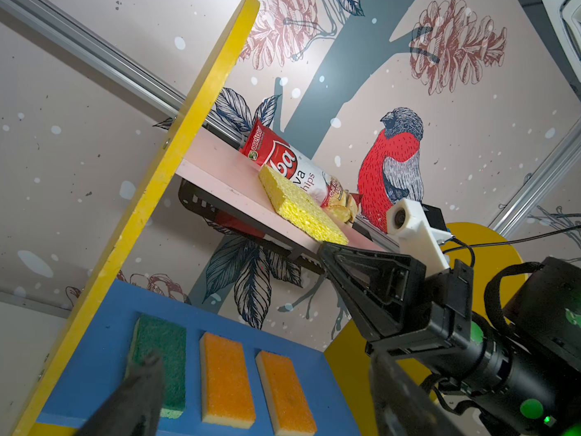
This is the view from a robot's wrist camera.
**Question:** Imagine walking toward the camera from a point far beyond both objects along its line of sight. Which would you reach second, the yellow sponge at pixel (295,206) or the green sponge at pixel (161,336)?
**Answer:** The yellow sponge

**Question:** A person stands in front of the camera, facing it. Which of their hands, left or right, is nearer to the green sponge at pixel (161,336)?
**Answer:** Right

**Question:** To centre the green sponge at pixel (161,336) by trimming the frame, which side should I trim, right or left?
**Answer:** Right

